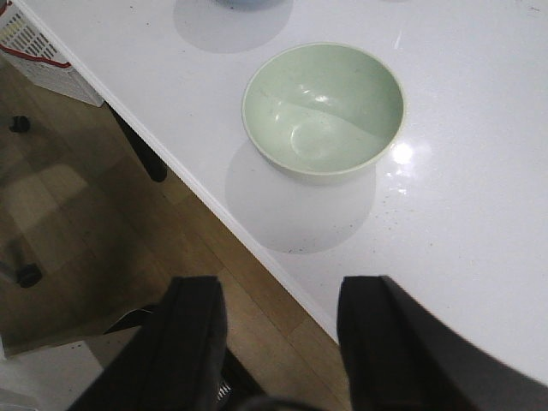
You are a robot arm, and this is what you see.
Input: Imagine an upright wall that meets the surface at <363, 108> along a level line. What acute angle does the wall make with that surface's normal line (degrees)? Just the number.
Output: 56
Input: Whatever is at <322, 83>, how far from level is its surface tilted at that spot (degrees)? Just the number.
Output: 60
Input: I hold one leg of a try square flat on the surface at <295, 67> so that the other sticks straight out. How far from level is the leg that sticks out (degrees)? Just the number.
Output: 19
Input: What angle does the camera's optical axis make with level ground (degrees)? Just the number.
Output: 66
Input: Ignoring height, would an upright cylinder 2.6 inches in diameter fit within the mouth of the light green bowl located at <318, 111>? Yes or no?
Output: Yes.
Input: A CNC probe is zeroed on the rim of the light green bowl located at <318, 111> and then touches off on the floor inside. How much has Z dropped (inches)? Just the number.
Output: 2.1
